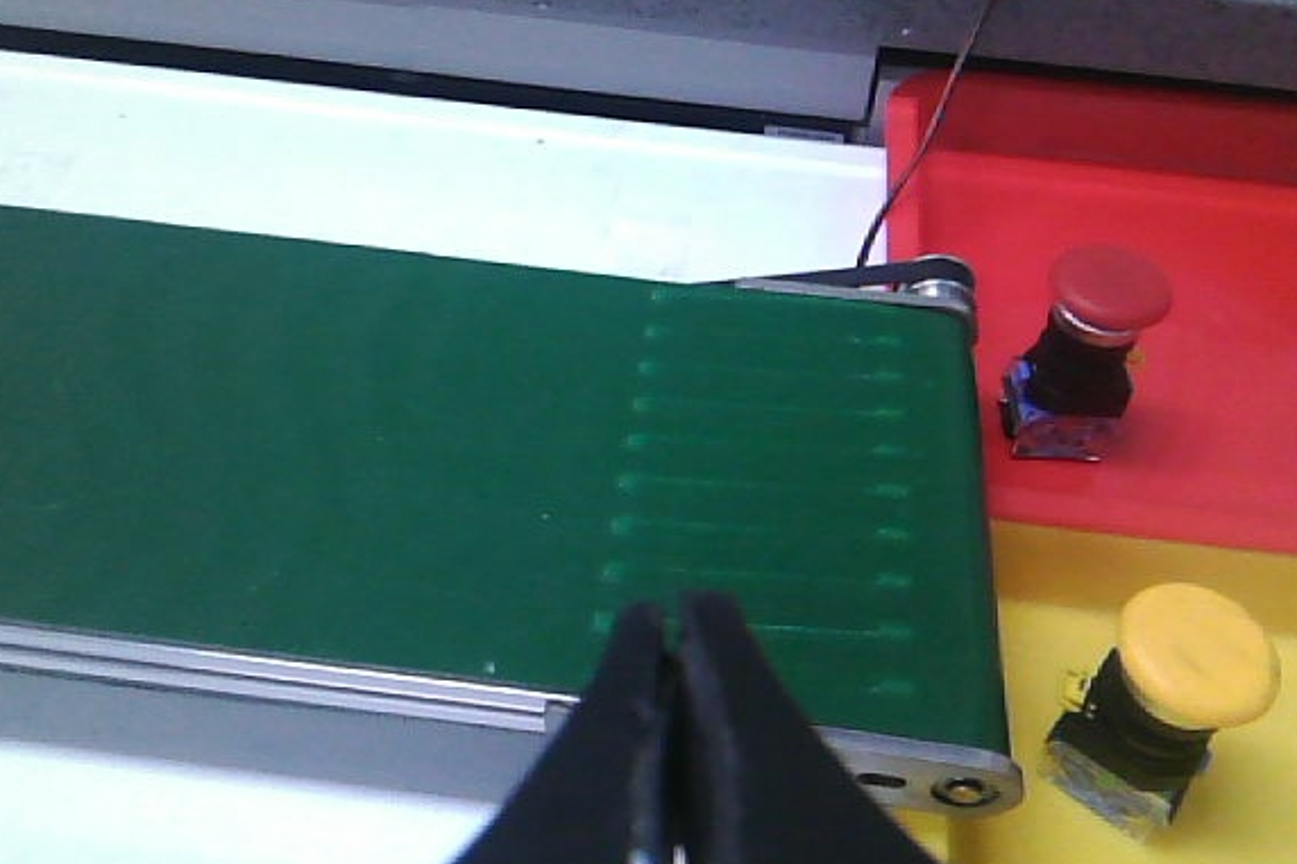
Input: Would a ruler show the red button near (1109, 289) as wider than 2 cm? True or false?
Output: true
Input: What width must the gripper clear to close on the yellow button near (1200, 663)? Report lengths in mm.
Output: It measures about 37 mm.
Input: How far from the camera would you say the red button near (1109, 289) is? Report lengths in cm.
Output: Around 36 cm.
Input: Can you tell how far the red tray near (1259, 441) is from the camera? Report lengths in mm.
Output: About 419 mm from the camera.
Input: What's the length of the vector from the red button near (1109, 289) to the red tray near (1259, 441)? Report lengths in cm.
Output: roughly 11 cm
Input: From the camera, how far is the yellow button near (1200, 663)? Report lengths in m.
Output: It's roughly 0.27 m from the lens.
